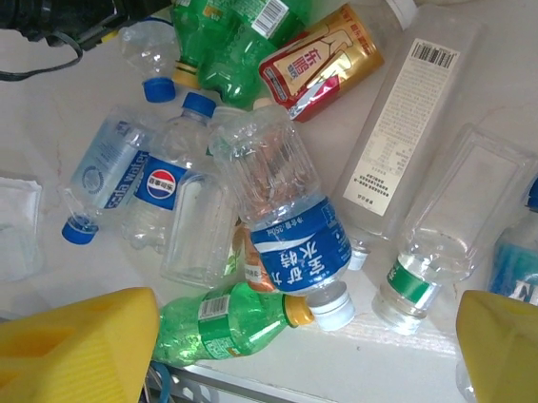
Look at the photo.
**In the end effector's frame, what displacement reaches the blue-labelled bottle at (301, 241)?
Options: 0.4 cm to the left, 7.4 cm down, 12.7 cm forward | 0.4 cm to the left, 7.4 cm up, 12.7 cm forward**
0.4 cm to the left, 7.4 cm down, 12.7 cm forward

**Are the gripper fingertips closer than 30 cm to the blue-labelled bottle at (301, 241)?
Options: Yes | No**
Yes

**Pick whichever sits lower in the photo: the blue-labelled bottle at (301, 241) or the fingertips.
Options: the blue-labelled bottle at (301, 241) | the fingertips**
the fingertips

